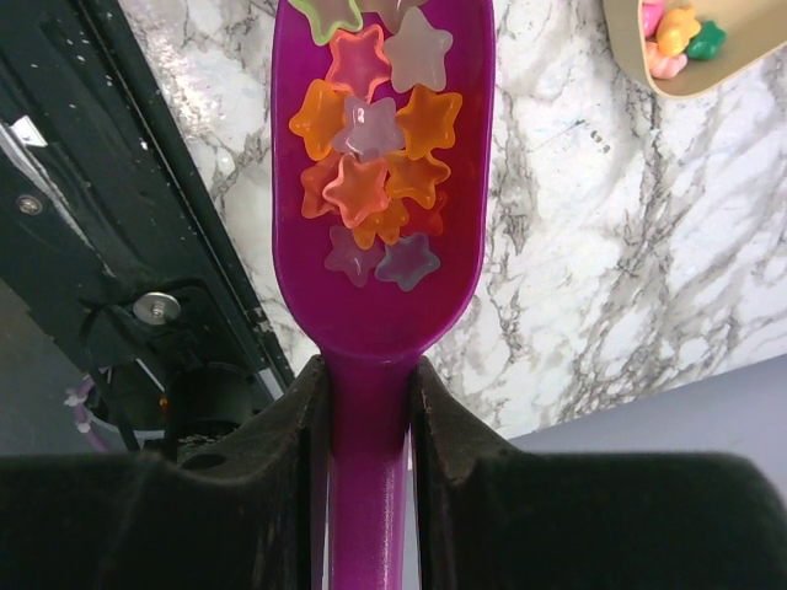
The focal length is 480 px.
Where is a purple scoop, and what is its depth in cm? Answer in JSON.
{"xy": [373, 331], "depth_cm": 13.1}
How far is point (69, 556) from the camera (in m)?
0.03
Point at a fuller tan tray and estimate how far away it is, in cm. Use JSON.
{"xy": [755, 23], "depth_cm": 29.2}
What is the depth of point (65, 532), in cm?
3.1
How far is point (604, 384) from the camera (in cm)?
56.5
